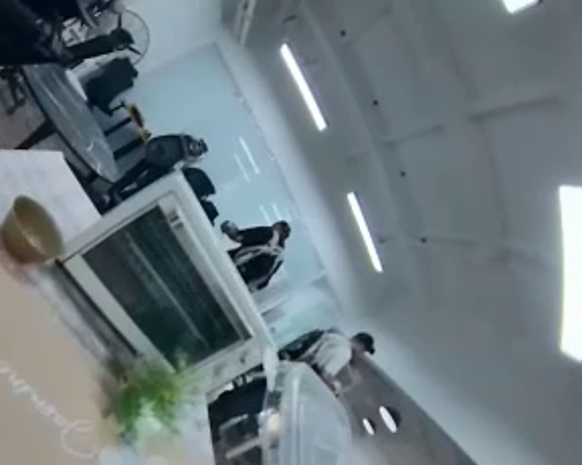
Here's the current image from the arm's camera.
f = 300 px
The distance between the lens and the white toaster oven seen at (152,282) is 518 mm.
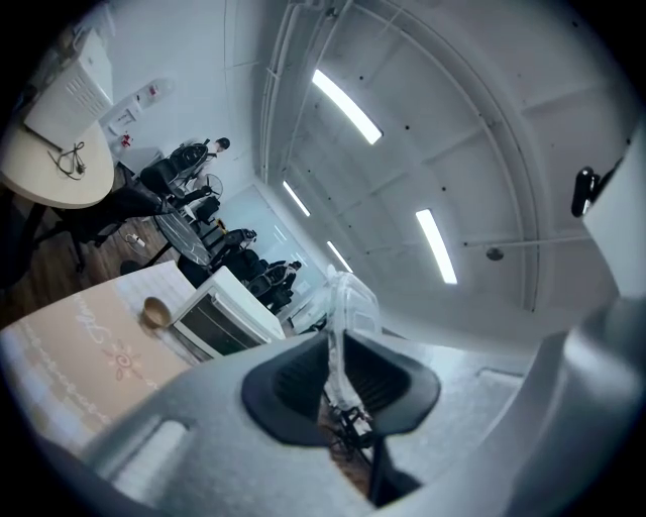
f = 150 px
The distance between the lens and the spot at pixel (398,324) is 3596 mm.
